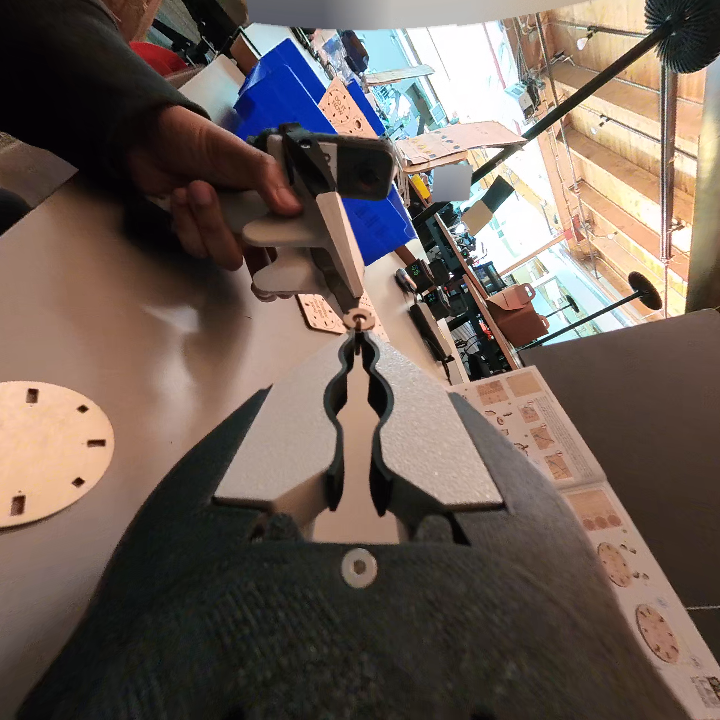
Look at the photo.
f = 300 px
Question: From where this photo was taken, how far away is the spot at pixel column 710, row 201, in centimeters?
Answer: 246

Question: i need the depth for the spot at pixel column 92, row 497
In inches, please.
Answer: 5

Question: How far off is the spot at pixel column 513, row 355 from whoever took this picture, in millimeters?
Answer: 2015

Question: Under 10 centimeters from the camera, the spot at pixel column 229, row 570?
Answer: Yes.

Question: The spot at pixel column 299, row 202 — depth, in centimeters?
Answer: 18

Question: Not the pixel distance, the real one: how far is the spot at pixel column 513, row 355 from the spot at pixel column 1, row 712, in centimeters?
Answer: 224

